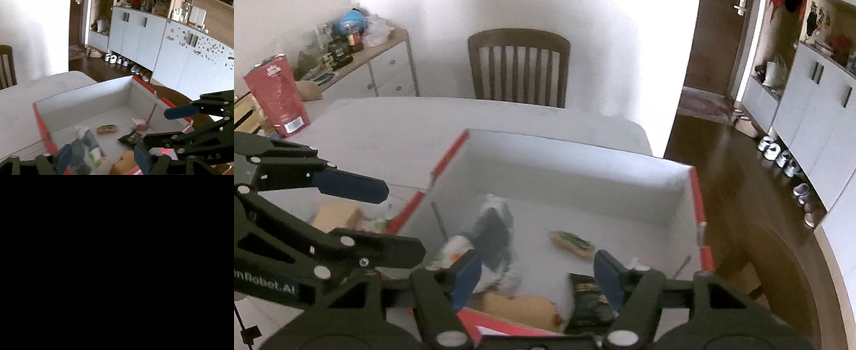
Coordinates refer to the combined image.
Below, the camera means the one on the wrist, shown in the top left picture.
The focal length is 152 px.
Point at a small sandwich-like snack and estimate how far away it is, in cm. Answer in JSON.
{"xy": [107, 129], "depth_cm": 38.0}
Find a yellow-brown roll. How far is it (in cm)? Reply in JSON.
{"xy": [123, 165], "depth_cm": 27.1}
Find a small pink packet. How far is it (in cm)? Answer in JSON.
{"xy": [140, 124], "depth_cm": 39.1}
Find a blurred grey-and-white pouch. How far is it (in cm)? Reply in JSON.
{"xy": [86, 150], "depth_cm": 25.3}
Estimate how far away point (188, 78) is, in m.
1.649
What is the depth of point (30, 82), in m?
0.529
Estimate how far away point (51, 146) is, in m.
0.238
